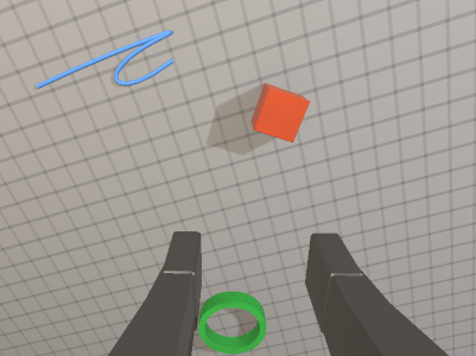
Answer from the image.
From the jaws, how far left or right is the cube at (279, 113), in millimetres?
41 mm right
By how much, and which way, is the spot at (228, 283) off to the side of the gripper, in millimetres?
5 mm left
Check whether the roll of tape at (238, 341) sits less than 220 mm away from the jaw tips. Answer yes or no.
no
